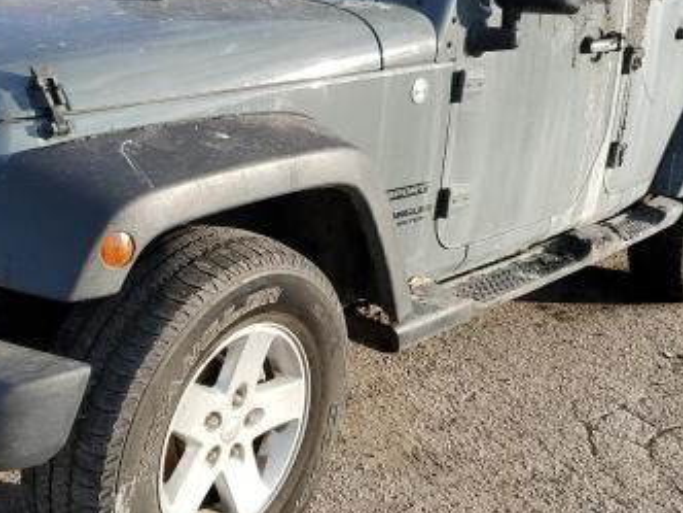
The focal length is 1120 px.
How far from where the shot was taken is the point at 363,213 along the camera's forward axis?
294 centimetres

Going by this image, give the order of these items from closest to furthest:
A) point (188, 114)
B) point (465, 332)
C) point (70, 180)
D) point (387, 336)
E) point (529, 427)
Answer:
1. point (70, 180)
2. point (188, 114)
3. point (387, 336)
4. point (529, 427)
5. point (465, 332)

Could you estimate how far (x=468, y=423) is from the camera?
156 inches

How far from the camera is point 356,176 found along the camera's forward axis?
9.26ft

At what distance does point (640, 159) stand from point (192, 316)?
2898 millimetres

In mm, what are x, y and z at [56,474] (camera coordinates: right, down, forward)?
(-620, 475, 2418)

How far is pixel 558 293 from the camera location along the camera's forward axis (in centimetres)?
548

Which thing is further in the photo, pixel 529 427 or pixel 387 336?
pixel 529 427

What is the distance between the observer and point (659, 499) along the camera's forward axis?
11.8 ft

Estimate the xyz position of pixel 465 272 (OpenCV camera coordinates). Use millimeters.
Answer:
(416, 54, 3844)

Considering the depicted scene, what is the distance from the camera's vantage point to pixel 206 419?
2.71 meters

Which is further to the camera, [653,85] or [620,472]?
[653,85]

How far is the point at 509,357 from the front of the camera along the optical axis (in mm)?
4597

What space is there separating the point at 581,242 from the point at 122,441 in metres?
2.45

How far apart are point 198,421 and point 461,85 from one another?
1373 millimetres

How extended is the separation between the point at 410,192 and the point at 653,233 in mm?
1801

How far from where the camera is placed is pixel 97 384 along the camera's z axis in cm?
238

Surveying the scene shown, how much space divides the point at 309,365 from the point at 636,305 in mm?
2907

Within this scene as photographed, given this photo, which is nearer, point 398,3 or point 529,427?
point 398,3

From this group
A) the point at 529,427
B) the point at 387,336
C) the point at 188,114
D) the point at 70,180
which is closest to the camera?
the point at 70,180

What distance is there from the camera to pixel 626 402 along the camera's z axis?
430 centimetres

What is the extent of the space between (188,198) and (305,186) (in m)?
0.38

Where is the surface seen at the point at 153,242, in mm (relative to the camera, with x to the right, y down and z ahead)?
(-432, -33, 2547)
